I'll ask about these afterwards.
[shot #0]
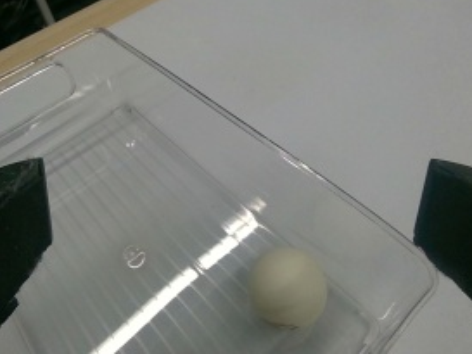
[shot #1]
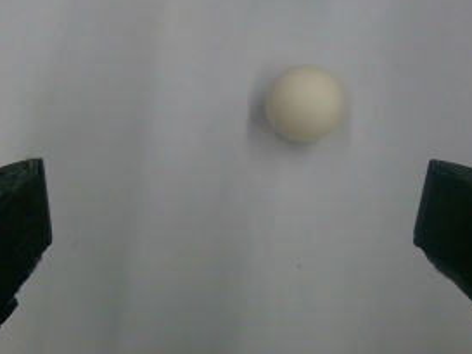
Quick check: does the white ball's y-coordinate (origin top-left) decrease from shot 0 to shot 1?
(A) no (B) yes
B
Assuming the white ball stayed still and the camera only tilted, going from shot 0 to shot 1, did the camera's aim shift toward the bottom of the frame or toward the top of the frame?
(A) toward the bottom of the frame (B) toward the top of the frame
A
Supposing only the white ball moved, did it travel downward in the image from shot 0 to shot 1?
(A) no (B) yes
A
